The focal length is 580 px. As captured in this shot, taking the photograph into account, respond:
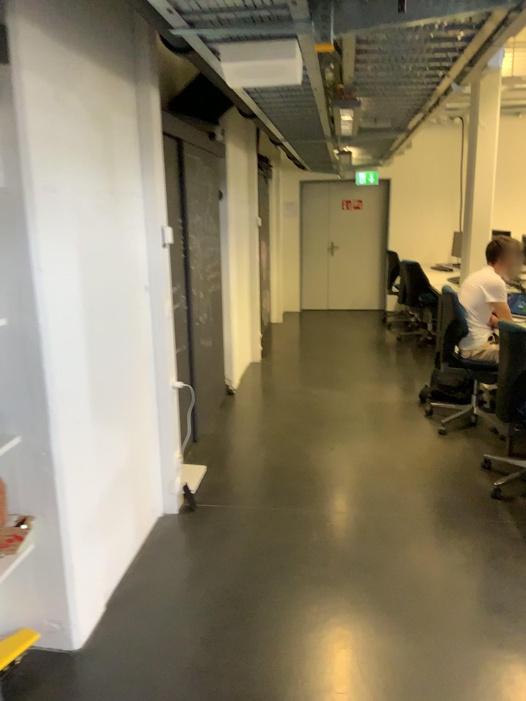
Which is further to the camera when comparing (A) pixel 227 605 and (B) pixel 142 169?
(B) pixel 142 169

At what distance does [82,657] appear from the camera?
7.04 feet

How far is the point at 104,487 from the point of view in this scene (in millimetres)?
2391

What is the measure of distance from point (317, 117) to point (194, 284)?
133 centimetres

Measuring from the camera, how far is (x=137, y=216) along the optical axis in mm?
2734

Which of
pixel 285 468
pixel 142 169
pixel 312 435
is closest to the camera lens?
pixel 142 169

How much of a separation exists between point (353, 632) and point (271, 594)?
1.30ft

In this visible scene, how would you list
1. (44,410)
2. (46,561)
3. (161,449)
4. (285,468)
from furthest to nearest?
(285,468) → (161,449) → (46,561) → (44,410)

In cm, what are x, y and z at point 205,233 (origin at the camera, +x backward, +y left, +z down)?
(-407, 39, -77)

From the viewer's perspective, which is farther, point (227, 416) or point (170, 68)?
point (227, 416)

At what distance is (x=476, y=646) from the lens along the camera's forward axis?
2.15m

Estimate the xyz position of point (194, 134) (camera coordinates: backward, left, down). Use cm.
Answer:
(-380, 44, -136)

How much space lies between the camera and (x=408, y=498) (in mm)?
3244

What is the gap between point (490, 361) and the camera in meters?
4.06

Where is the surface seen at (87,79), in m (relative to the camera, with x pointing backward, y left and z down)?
(-2.17, 0.65, -0.98)

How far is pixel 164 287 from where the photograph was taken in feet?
9.63

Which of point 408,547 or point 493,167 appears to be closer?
point 408,547

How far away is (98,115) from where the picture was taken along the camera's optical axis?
2.28 m

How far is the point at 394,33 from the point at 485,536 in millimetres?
2270

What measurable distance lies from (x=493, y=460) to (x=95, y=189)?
271 centimetres

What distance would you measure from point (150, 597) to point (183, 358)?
1.70 metres

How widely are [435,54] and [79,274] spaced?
158 cm

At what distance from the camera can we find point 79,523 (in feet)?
7.06
